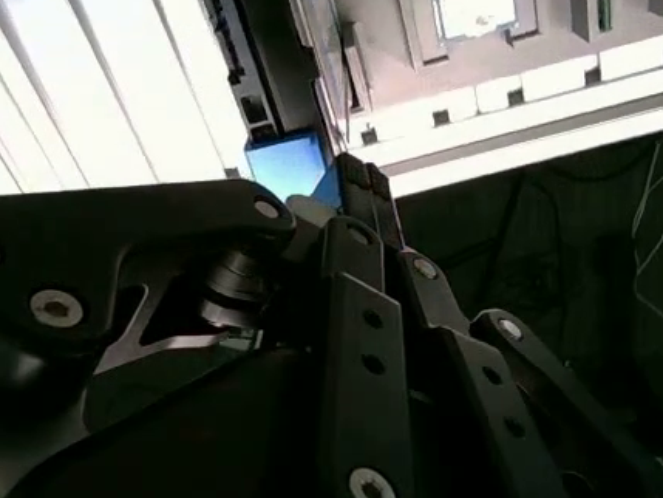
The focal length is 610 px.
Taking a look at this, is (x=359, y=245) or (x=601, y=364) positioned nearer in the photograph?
(x=359, y=245)

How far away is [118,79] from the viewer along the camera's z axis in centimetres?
31.4

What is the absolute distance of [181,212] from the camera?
0.099m

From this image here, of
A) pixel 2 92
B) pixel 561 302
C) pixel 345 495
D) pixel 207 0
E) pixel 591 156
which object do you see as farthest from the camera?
pixel 561 302

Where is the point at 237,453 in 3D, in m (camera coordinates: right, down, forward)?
(-0.011, 0.024, 0.072)

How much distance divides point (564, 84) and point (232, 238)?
26.8cm

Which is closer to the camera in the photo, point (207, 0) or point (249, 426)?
point (249, 426)

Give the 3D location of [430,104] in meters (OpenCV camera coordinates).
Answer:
(0.052, -0.077, 0.324)

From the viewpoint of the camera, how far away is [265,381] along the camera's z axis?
0.084 meters

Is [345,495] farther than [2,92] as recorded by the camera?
No

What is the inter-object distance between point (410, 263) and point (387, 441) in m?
0.059

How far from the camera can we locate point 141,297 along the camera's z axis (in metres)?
0.097

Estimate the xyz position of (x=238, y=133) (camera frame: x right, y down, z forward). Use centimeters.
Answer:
(-5.1, -6.3, 33.1)

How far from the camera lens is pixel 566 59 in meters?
0.306

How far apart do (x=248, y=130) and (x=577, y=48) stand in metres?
0.208

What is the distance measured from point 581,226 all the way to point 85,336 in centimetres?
139.4

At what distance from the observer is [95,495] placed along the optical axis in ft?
0.195

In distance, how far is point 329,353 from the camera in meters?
0.083

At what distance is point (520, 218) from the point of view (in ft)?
4.339

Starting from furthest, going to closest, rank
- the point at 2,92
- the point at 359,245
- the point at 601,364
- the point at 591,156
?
the point at 601,364 > the point at 591,156 > the point at 2,92 > the point at 359,245

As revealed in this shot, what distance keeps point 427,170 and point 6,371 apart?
0.297 metres

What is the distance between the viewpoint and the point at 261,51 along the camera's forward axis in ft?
0.507
